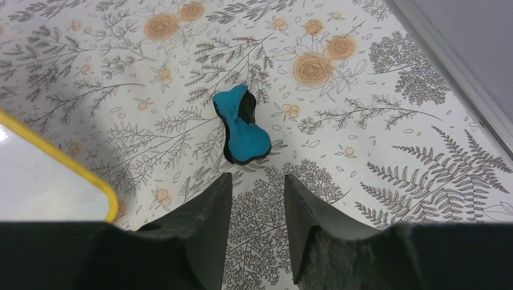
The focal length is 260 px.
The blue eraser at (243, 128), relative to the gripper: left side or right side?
left

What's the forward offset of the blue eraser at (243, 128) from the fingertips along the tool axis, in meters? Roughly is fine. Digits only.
0.07

